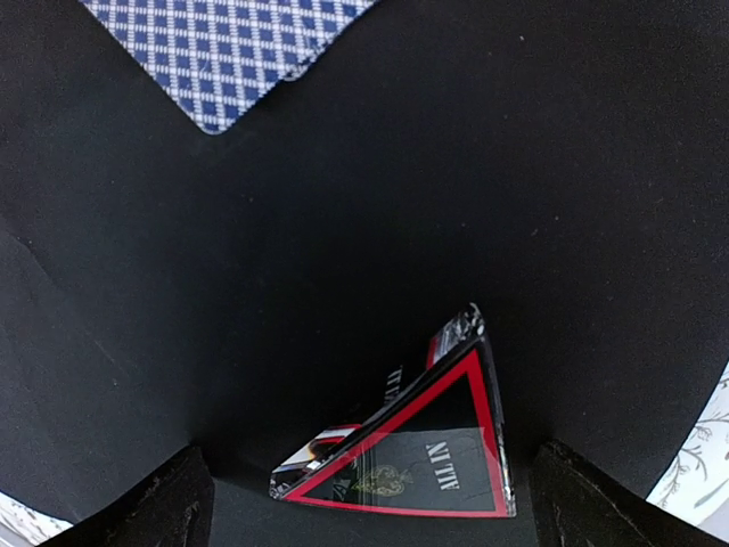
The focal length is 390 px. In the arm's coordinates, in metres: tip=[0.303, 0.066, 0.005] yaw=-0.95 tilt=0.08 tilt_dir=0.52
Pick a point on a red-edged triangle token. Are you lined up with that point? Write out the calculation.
Red-edged triangle token: at (420, 463)
Spot straight below the gripper: (371, 469)
Gap right in the image ≈ 0.012 m
Gap up in the image ≈ 0.011 m
Image right, in the arm's axes = (cos(yaw), sin(yaw)) = (cos(-0.95), sin(-0.95)) = (0.582, -0.813)
Image up, in the arm's axes = (-sin(yaw), cos(yaw)) = (0.813, 0.582)
Move = gap right × image right + gap up × image up = 0.012 × (0.582, -0.813) + 0.011 × (0.813, 0.582) = (0.016, -0.003) m
Goal = tip + move = (0.303, 0.066) + (0.016, -0.003) = (0.319, 0.063) m
Length of the move = √(0.016² + (-0.003)²) = 0.016 m
Lined up (within 0.02 m)? 0.016 < 0.02, so yes
